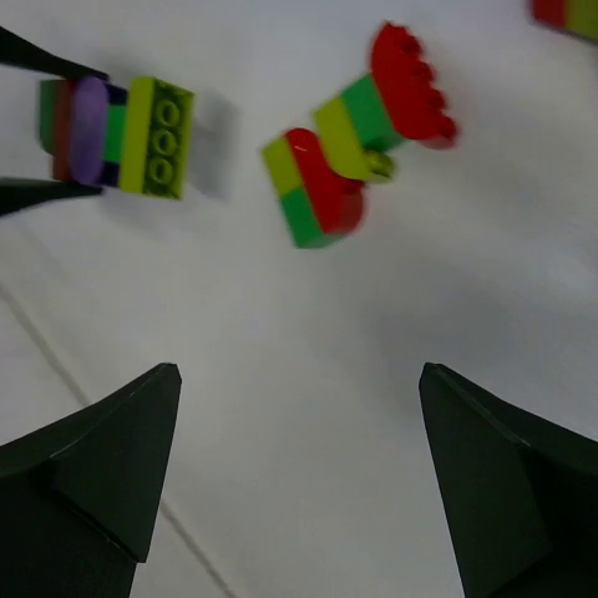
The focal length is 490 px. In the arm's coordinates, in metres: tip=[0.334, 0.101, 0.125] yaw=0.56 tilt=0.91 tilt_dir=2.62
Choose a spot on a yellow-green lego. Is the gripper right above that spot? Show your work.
Yellow-green lego: at (153, 165)
Spot straight below the gripper: (432, 326)
Offset right in the image ≈ -0.138 m
Offset up in the image ≈ 0.090 m
Image right, in the arm's axes = (cos(yaw), sin(yaw)) = (cos(0.56), sin(0.56)) = (0.847, 0.531)
Image up, in the arm's axes = (-sin(yaw), cos(yaw)) = (-0.531, 0.847)
Move = offset right × image right + offset up × image up = -0.138 × (0.847, 0.531) + 0.090 × (-0.531, 0.847) = (-0.165, 0.003) m
New position = tip + move = (0.334, 0.101) + (-0.165, 0.003) = (0.169, 0.104) m
Length of the move = √((-0.165)² + 0.003²) = 0.165 m
Lined up (within 0.02 m)? 0.165 ≥ 0.02, so no
